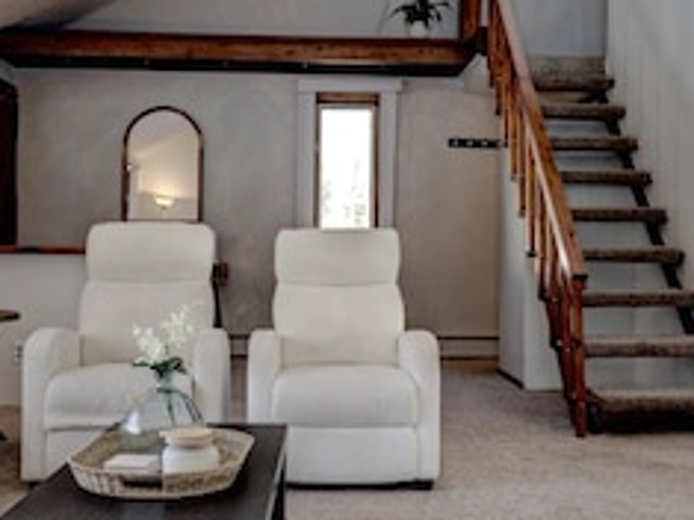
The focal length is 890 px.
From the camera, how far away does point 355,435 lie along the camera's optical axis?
3422 millimetres

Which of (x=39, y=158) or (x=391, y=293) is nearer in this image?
(x=391, y=293)

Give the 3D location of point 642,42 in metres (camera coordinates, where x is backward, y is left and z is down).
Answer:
(-5.80, -1.93, -1.42)

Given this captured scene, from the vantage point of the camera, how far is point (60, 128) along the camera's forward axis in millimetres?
7417

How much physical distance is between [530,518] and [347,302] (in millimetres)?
1328

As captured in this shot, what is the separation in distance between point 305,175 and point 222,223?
80cm

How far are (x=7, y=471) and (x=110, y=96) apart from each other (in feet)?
14.5

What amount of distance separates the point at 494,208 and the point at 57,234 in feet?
12.1

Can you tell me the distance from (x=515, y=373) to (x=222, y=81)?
346 centimetres

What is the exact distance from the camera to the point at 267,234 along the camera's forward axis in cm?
752

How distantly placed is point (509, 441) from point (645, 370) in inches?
59.0

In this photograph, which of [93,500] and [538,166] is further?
[538,166]

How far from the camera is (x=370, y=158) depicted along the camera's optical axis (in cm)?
758

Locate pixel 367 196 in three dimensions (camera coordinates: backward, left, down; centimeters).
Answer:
(-757, -17, -54)

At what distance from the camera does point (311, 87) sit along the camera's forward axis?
7460 mm

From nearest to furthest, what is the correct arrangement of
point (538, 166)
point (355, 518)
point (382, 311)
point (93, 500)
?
1. point (93, 500)
2. point (355, 518)
3. point (382, 311)
4. point (538, 166)

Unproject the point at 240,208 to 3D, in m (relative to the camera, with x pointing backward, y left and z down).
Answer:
(-7.49, 0.90, -0.44)

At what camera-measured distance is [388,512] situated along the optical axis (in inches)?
125

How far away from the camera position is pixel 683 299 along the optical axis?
4.90m

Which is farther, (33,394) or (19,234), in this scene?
(19,234)

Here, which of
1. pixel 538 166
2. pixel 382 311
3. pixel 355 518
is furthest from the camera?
pixel 538 166

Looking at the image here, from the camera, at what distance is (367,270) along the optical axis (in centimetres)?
409

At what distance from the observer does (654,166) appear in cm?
563
